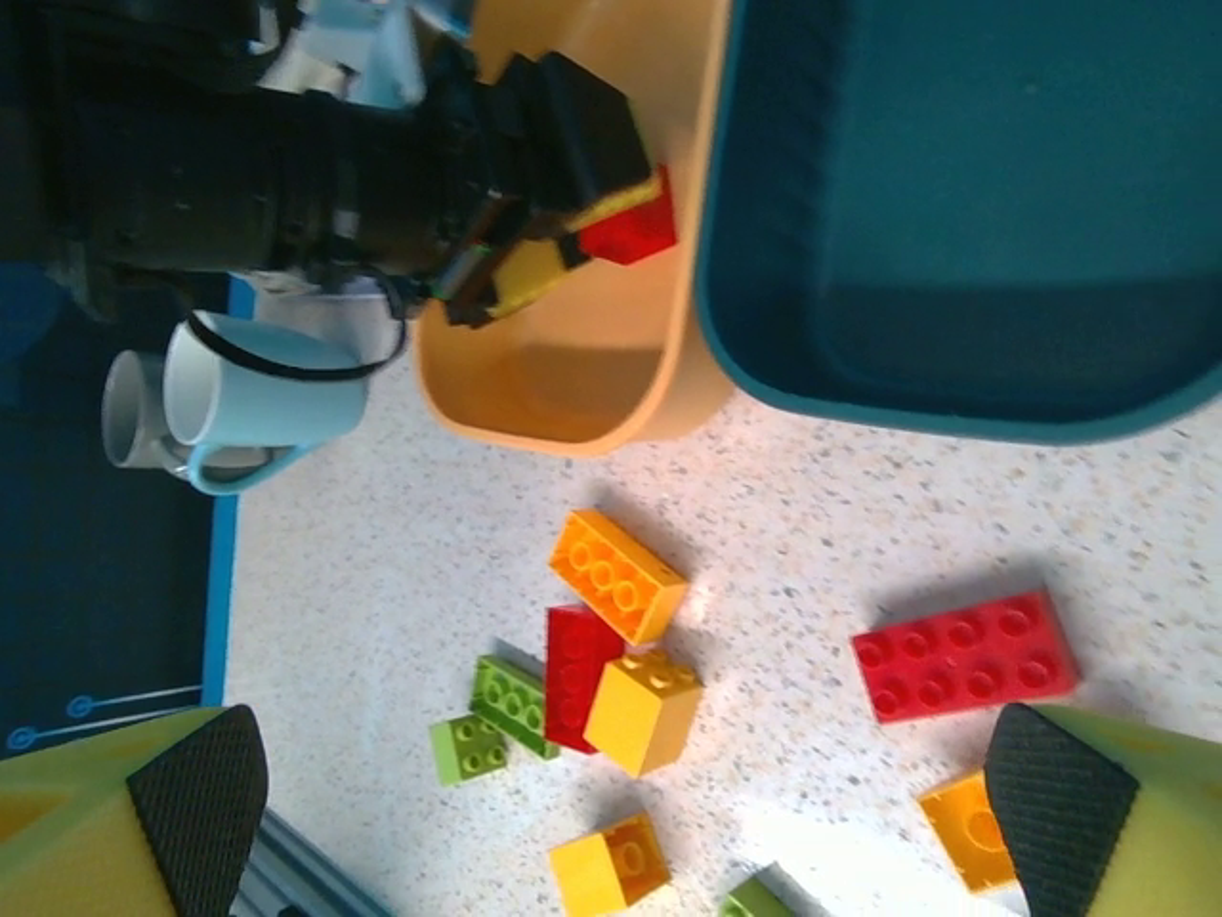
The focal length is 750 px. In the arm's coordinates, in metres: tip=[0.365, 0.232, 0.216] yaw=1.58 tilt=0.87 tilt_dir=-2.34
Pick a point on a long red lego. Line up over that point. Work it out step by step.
Long red lego: pixel (990, 654)
Spot straight below the gripper: (1002, 620)
Offset right in the picture: about -0.005 m
Offset up in the picture: about -0.011 m
Picture right, in the arm's axes = (cos(yaw), sin(yaw)) = (cos(1.58), sin(1.58)) = (-0.009, 1.000)
Picture up, in the arm's axes = (-sin(yaw), cos(yaw)) = (-1.000, -0.009)
Move = offset right * picture right + offset up * picture up = -0.005 * (-0.009, 1.000) + (-0.011) * (-1.000, -0.009) = (0.011, -0.005) m
New position = tip + move = (0.365, 0.232) + (0.011, -0.005) = (0.376, 0.227) m
Distance to move = sqrt(0.011^2 + (-0.005)^2) = 0.012 m
Lined up to begin with (within 0.02 m)? 0.012 < 0.02, so yes
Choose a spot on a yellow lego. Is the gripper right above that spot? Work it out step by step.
Yellow lego: pixel (608, 568)
Spot straight below the gripper: (1002, 620)
Offset right in the picture: about -0.163 m
Offset up in the picture: about 0.015 m
Picture right, in the arm's axes = (cos(yaw), sin(yaw)) = (cos(1.58), sin(1.58)) = (-0.009, 1.000)
Picture up, in the arm's axes = (-sin(yaw), cos(yaw)) = (-1.000, -0.009)
Move = offset right * picture right + offset up * picture up = -0.163 * (-0.009, 1.000) + 0.015 * (-1.000, -0.009) = (-0.014, -0.163) m
New position = tip + move = (0.365, 0.232) + (-0.014, -0.163) = (0.351, 0.069) m
Distance to move = sqrt((-0.014)^2 + (-0.163)^2) = 0.164 m
Lined up (within 0.02 m)? 0.164 >= 0.02, so no
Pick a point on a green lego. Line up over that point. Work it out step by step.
Green lego: pixel (506, 696)
Spot straight below the gripper: (1002, 620)
Offset right in the picture: about -0.244 m
Offset up in the picture: about -0.053 m
Picture right, in the arm's axes = (cos(yaw), sin(yaw)) = (cos(1.58), sin(1.58)) = (-0.009, 1.000)
Picture up, in the arm's axes = (-sin(yaw), cos(yaw)) = (-1.000, -0.009)
Move = offset right * picture right + offset up * picture up = -0.244 * (-0.009, 1.000) + (-0.053) * (-1.000, -0.009) = (0.055, -0.244) m
New position = tip + move = (0.365, 0.232) + (0.055, -0.244) = (0.420, -0.012) m
Distance to move = sqrt(0.055^2 + (-0.244)^2) = 0.250 m
Lined up to begin with (within 0.02 m)? 0.250 >= 0.02, so no
